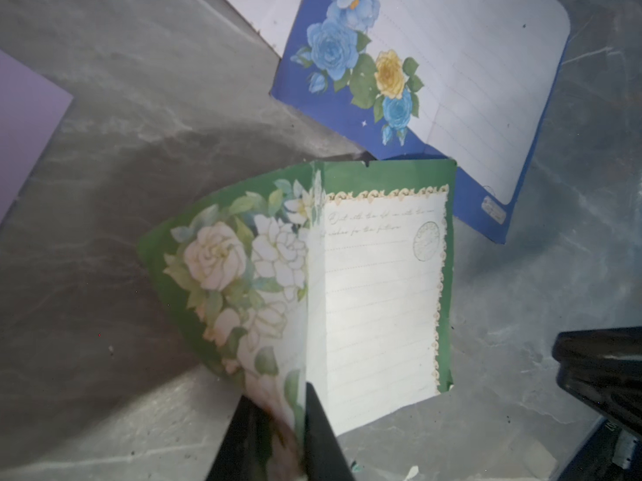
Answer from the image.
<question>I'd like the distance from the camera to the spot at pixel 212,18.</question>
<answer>Roughly 9.4 cm.</answer>
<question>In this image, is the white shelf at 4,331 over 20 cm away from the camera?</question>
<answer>Can't see any white shelf.</answer>
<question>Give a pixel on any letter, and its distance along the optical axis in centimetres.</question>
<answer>378,293, 15.1 cm</answer>
